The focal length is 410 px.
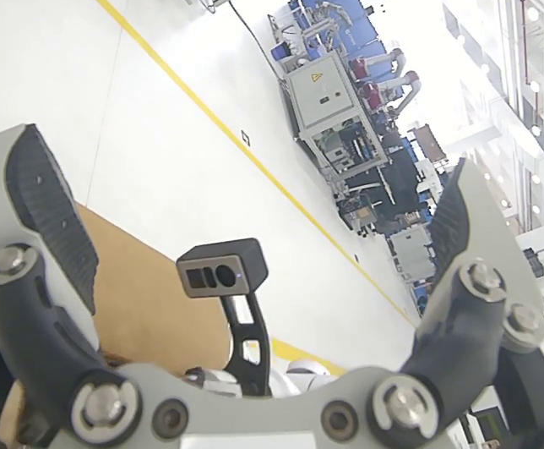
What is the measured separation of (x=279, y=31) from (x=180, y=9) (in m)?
3.571

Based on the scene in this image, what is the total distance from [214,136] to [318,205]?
2.180 meters

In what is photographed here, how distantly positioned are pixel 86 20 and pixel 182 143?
0.829 m

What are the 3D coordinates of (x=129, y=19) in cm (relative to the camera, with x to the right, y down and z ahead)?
(-85.8, -121.1, 220.8)

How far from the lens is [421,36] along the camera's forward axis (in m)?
7.286

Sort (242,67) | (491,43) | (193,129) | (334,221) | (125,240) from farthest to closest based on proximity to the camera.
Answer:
(491,43)
(334,221)
(242,67)
(193,129)
(125,240)

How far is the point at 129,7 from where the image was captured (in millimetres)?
2254

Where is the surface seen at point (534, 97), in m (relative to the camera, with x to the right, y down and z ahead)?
(4.986, -2.334, 7.302)

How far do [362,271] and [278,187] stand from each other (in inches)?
91.11

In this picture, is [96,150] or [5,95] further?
[96,150]

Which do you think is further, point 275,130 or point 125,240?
point 275,130

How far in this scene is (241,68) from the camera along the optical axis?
3.969 metres

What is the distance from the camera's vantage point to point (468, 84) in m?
7.450

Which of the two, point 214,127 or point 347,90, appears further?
point 347,90

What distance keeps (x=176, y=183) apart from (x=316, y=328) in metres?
1.681

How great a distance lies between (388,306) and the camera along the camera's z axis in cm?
624.2

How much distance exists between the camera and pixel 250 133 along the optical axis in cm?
346.6

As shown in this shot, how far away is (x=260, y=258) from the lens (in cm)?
32.2

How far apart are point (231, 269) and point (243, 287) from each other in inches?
0.60

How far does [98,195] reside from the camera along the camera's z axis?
156.4cm

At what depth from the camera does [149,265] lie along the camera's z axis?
0.473 meters

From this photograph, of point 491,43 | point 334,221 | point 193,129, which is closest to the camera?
point 193,129

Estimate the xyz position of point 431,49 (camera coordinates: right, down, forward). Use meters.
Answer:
(3.110, -3.331, 7.350)
